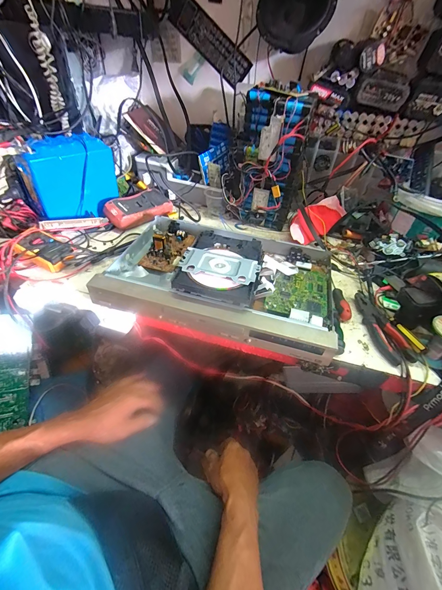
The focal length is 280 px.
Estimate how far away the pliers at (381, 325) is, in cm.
50.7
